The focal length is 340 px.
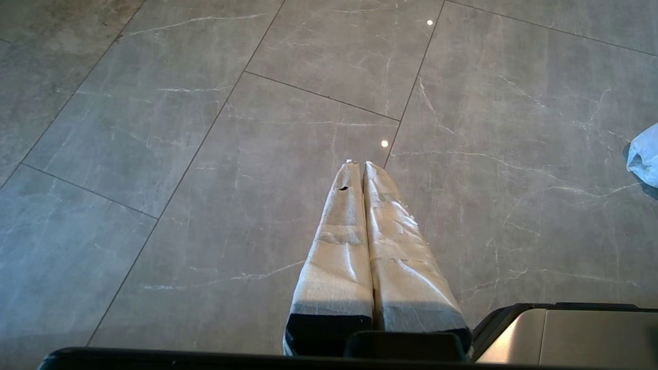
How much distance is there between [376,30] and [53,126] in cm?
85.6

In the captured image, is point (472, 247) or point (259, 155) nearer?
point (472, 247)

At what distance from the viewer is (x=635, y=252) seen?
2.265ft

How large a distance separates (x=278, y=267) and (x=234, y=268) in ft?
0.296

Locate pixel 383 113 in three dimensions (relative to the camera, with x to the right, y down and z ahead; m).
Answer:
(0.129, -0.189, 0.809)

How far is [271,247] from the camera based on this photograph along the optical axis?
0.701 m

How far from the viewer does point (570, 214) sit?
2.356ft

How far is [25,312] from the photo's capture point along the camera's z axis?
2.187 feet

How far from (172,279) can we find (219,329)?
14.3 centimetres

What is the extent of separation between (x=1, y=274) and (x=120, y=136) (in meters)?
0.369

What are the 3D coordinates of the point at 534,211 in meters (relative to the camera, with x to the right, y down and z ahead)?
(0.442, 0.045, 0.721)

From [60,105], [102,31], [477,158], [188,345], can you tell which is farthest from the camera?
[102,31]

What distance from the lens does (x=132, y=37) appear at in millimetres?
904

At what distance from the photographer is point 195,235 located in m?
0.712

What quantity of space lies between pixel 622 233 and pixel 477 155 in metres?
0.335

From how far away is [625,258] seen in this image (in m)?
0.687

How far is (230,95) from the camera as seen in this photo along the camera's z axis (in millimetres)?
835

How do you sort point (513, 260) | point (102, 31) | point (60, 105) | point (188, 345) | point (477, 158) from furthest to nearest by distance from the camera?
point (102, 31), point (60, 105), point (477, 158), point (513, 260), point (188, 345)

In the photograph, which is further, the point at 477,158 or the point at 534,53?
the point at 534,53

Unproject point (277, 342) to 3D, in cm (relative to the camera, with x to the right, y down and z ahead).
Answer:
(-10.3, 29.1, 64.1)

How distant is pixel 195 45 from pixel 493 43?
79.5 cm

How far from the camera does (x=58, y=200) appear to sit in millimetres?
747

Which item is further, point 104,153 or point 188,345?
point 104,153
